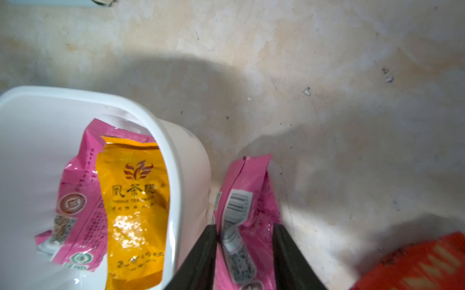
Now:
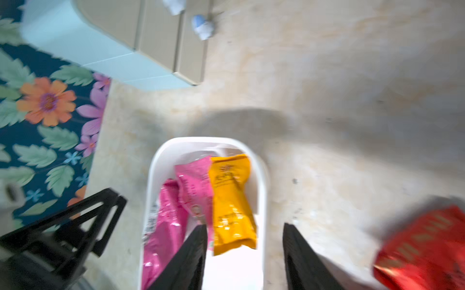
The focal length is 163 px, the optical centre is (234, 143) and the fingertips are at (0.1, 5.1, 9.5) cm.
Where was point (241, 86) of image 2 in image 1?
[180, 17]
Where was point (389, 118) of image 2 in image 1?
[393, 98]
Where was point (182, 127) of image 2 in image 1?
[82, 79]
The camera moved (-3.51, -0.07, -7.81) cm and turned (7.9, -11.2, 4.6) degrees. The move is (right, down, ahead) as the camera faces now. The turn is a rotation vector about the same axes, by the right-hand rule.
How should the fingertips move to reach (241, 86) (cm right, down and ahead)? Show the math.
In image 1: (180, 17)
Lens distortion: small
With the camera's turn undone = (180, 17) rotated by (-7.9, 11.2, -4.6) degrees = (209, 57)
Disparity in x = 209 - 241 = -32 px
Pixels from centre = 209 - 234 = -25 px
Depth = (focal length · move right - pixels from centre · move ahead) / disparity = (163 · (-3.51) - (-25) · (-7.81)) / (-32) = (-572.13 - 195.25) / (-32) = -767.38 / (-32) = 24.0 cm
Right of the camera ≈ 1.0 cm
Down from the camera ≈ -7.8 cm
From the fingertips = (right, down, depth) - fingertips = (1.0, -7.8, 24.0) - (0.1, 5.1, 9.5) = (0.9, -12.9, 14.5) cm
Would the fingertips close on that exact spot? no
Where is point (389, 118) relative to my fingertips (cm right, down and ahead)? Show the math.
In image 1: (393, 98)
Lens distortion: small
With the camera's turn undone = (393, 98) rotated by (-7.9, 11.2, -4.6) degrees = (457, 97)
Disparity in x = 457 - 389 = 68 px
Pixels from centre = 457 - 234 = 223 px
Depth = (focal length · move right - pixels from centre · move ahead) / disparity = (163 · (-3.51) - 223 · (-7.81)) / 68 = (-572.13 - (-1741.63)) / 68 = 1169.5 / 68 = 17.2 cm
Right of the camera ≈ 16.3 cm
Down from the camera ≈ -2.4 cm
From the fingertips = (right, down, depth) - fingertips = (16.3, -2.4, 17.2) - (0.1, 5.1, 9.5) = (16.2, -7.5, 7.7) cm
Would the fingertips close on that exact spot? no
